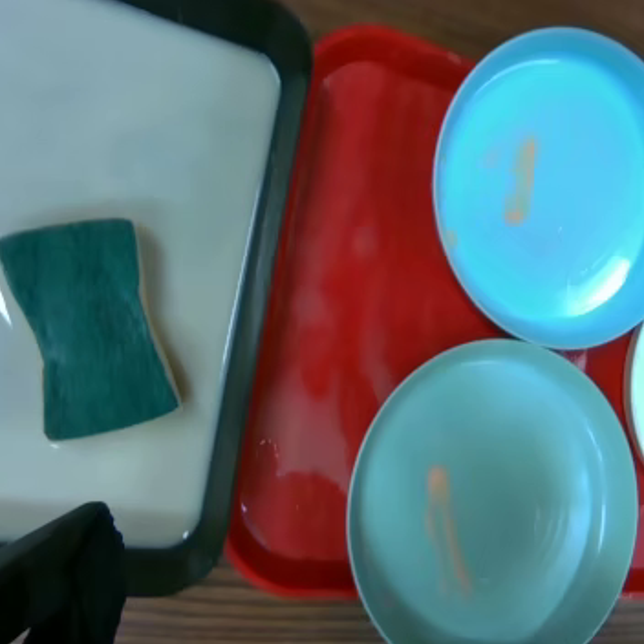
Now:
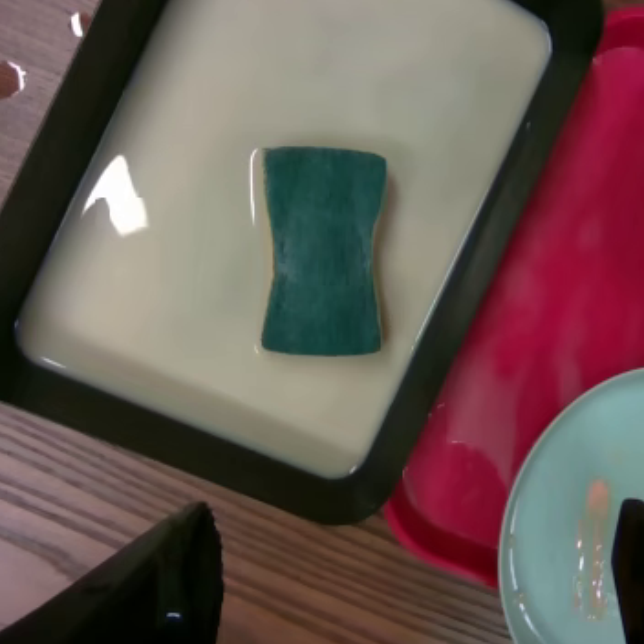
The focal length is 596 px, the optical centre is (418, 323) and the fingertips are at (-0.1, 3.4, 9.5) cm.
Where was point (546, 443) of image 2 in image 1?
[371, 449]
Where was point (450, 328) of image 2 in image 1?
[244, 367]
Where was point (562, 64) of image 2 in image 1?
[289, 92]
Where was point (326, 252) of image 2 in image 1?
[92, 327]
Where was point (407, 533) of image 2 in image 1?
[259, 575]
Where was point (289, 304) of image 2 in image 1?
[67, 388]
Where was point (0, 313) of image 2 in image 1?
out of view
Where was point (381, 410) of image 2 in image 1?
[204, 464]
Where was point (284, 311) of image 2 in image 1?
[63, 397]
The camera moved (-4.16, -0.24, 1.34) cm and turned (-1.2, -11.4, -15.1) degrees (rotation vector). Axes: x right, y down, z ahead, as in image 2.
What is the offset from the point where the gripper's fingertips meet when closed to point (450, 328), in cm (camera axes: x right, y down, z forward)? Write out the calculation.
Match in image 1: (244, 367)
Lens distortion: small
With the camera's turn undone = (244, 367) rotated by (1.2, 11.4, 15.1) degrees = (362, 323)
Parallax in x = 362 − 450 = -88 px
Pixels from centre = 362 − 418 = -56 px
Depth = (focal length × move right − pixels from centre × move ahead) ÷ parallax = (596 × (-4.16) − (-56) × 1.34) ÷ (-88) = (-2479.36 − (-75.04)) ÷ (-88) = -2404.32 ÷ (-88) = 27.3 cm
Right of the camera = (x − centre x) × depth ÷ focal length = (450 − 418) × 27.3 ÷ 596 = 1.5 cm
Down from the camera = (y − centre y) × depth ÷ focal length = (328 − 323) × 27.3 ÷ 596 = 0.2 cm
From the fingertips = (right, down, depth) − fingertips = (1.5, 0.2, 27.3) − (-0.1, 3.4, 9.5) = (1.6, -3.2, 17.8) cm
Would the fingertips close on that exact spot? no
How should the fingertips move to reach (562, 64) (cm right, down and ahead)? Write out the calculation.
Match in image 1: (289, 92)
Lens distortion: small
With the camera's turn undone = (289, 92) rotated by (1.2, 11.4, 15.1) degrees = (473, 71)
Parallax in x = 473 − 562 = -89 px
Pixels from centre = 473 − 418 = 55 px
Depth = (focal length × move right − pixels from centre × move ahead) ÷ parallax = (596 × (-4.16) − 55 × 1.34) ÷ (-89) = (-2479.36 − 73.7) ÷ (-89) = -2553.06 ÷ (-89) = 28.7 cm
Right of the camera = (x − centre x) × depth ÷ focal length = (562 − 418) × 28.7 ÷ 596 = 6.9 cm
Down from the camera = (y − centre y) × depth ÷ focal length = (64 − 323) × 28.7 ÷ 596 = -12.5 cm
From the fingertips = (right, down, depth) − fingertips = (6.9, -12.5, 28.7) − (-0.1, 3.4, 9.5) = (7.0, -15.9, 19.2) cm
Would the fingertips close on that exact spot? no
